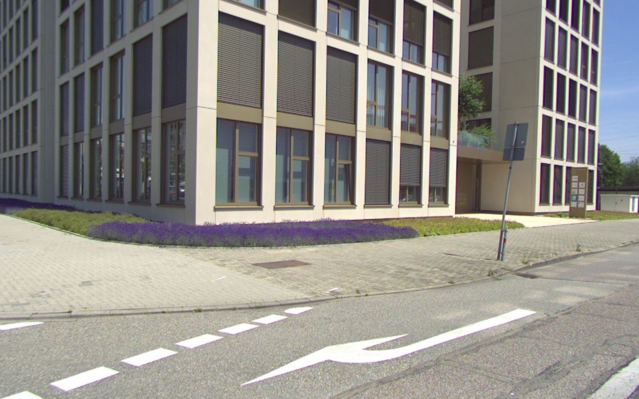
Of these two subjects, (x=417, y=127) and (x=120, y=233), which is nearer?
(x=120, y=233)

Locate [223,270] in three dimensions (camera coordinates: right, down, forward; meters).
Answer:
(-1.90, 1.36, 8.94)

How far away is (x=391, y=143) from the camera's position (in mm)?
22885

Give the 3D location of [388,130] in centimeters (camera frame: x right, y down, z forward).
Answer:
(325, -320, 2264)

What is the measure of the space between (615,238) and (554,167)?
19638mm

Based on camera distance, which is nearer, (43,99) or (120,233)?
(120,233)

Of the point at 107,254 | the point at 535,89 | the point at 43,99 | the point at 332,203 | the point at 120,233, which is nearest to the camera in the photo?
the point at 107,254

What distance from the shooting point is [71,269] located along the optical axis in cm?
836

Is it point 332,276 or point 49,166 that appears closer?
point 332,276

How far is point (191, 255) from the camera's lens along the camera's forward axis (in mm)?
10531

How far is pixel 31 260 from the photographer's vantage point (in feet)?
29.3

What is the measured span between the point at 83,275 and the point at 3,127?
39.9 metres

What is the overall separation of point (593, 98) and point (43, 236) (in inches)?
1832

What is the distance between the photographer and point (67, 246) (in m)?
10.9

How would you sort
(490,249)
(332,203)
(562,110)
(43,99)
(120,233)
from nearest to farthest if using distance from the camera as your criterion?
(120,233), (490,249), (332,203), (43,99), (562,110)

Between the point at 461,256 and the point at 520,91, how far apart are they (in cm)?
2809

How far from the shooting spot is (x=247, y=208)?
1653cm

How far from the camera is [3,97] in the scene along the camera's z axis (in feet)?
127

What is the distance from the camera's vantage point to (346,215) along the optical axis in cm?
2042

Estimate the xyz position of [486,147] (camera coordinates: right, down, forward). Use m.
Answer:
(12.37, -3.75, 36.10)

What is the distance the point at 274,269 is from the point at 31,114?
3058cm

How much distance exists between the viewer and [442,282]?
30.6ft

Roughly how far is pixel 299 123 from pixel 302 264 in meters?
9.42
